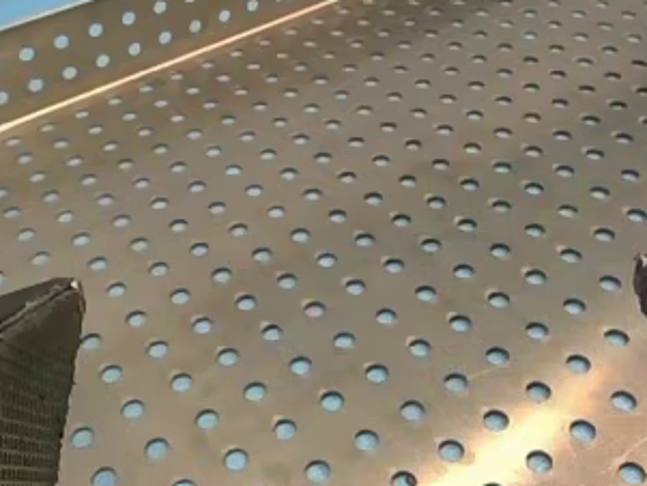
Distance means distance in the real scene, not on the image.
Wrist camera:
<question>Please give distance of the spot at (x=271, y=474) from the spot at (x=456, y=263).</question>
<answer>Approx. 9.3 centimetres.</answer>
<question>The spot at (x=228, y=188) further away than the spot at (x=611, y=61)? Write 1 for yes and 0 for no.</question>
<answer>0</answer>
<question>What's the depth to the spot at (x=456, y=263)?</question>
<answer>Approx. 27.5 centimetres.</answer>
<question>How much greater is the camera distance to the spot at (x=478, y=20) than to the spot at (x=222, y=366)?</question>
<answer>Approx. 14.0 centimetres.</answer>
